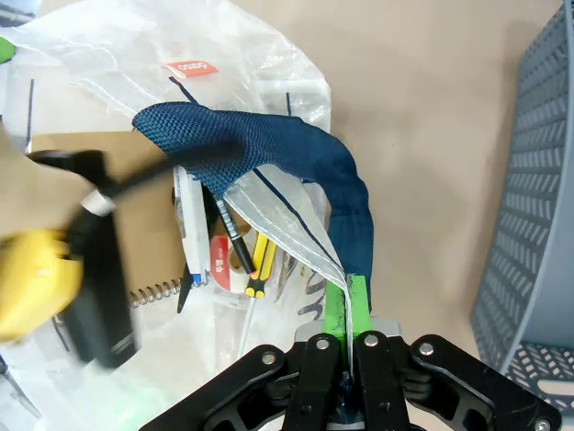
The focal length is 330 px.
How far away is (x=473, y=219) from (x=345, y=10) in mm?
182

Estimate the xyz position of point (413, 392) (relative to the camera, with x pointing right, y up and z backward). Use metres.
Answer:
(0.042, -0.058, -0.094)

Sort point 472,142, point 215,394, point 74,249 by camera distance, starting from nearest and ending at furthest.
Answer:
point 215,394 → point 74,249 → point 472,142

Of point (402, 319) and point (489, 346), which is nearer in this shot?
point (489, 346)

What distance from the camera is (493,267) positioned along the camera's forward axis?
194 mm

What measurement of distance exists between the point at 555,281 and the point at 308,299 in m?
0.189

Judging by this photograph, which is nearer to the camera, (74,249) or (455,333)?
(74,249)

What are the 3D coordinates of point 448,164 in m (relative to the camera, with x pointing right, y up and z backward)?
(0.113, 0.036, -0.215)

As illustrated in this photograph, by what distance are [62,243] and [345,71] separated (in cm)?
21.4

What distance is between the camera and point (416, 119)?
0.218m

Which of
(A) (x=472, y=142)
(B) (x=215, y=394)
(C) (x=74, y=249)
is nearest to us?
(B) (x=215, y=394)

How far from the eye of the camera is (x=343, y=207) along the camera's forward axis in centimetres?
18.5

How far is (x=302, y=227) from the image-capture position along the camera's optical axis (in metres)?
0.135

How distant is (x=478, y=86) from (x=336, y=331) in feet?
0.662

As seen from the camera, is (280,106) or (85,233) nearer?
(85,233)

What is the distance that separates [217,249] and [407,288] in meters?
0.141

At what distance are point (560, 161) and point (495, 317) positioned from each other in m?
0.101

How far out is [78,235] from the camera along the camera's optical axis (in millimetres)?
141

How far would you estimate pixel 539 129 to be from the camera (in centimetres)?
15.0

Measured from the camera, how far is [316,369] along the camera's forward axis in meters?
0.089

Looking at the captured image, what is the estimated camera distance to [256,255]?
0.221 metres

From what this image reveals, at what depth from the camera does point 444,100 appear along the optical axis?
0.210 metres

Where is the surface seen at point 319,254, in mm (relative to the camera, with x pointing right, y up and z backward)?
(12, -15, -129)
